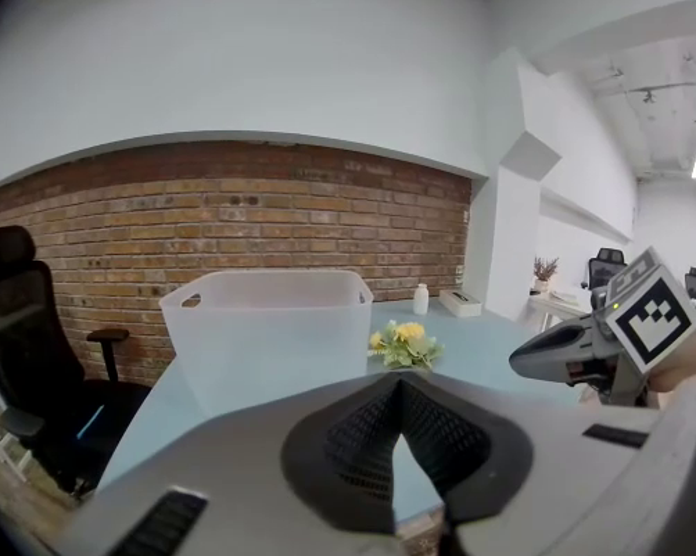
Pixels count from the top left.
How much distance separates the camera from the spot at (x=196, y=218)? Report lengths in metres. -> 0.730 m, roughly.
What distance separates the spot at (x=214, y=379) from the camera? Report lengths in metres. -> The camera is 0.313 m from the spot at (x=214, y=379).
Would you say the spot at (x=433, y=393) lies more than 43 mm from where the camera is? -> yes
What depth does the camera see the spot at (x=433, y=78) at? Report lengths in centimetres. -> It's about 63.8 cm away.
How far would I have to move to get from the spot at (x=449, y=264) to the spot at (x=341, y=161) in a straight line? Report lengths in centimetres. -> About 73.8 cm, straight-line.
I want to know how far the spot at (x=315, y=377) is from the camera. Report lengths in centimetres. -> That's 33.6 cm.
